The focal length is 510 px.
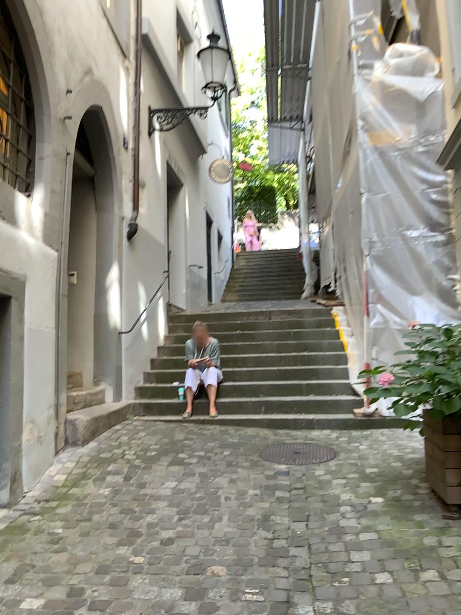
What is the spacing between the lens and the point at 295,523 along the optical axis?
2975 mm

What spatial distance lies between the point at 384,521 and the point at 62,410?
2.84 m

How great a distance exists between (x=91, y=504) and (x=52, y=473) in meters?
0.74

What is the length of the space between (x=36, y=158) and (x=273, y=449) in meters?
3.15

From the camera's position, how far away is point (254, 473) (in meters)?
3.90

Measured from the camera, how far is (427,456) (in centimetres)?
313

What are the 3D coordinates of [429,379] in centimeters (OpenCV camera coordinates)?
(104, 39, 269)

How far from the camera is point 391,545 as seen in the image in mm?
2617

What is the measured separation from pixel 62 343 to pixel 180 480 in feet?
5.41

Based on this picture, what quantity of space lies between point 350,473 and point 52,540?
2.08 m

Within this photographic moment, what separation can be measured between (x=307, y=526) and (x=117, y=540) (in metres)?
1.07

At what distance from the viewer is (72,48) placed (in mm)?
4277

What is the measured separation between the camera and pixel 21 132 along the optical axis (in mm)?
4105

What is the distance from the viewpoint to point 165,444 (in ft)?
15.1

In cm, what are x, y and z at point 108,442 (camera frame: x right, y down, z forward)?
(-112, 124, 467)

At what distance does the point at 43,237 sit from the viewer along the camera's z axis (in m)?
4.11

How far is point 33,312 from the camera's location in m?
3.85

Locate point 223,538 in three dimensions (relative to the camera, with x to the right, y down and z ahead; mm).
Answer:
(-45, 1276, 2826)
